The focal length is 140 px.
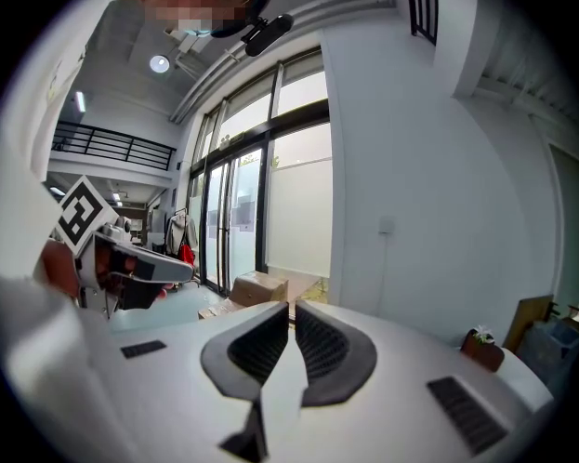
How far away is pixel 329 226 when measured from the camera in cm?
132.7

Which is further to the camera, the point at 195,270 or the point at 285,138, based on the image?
the point at 195,270

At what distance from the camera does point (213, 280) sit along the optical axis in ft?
7.94

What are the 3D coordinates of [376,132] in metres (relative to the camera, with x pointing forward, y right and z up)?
(0.825, 0.653, 0.747)

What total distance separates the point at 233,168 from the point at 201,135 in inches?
90.11

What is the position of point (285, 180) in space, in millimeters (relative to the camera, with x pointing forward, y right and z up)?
(1600, -44, 596)

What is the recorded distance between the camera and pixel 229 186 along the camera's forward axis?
6.964 ft

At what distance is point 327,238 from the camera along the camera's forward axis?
52.51 inches

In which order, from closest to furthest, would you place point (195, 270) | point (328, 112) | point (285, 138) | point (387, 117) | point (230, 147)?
point (387, 117) < point (328, 112) < point (285, 138) < point (230, 147) < point (195, 270)

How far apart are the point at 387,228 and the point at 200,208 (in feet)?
10.49

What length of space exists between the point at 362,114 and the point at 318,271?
1482 millimetres

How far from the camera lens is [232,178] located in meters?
2.12

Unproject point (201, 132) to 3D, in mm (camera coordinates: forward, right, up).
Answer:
(2987, -2392, 2679)

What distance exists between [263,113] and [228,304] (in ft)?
8.62

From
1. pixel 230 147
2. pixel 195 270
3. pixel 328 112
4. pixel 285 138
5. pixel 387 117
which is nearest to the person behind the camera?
pixel 387 117

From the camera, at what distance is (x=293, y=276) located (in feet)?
5.02

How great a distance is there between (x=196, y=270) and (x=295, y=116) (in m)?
3.35

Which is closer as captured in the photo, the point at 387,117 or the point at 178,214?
the point at 387,117

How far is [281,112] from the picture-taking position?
168.8 cm

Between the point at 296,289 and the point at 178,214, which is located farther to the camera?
the point at 178,214

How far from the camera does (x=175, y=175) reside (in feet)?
9.86

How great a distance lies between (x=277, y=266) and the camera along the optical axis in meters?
1.64

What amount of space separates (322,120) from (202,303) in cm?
304.3
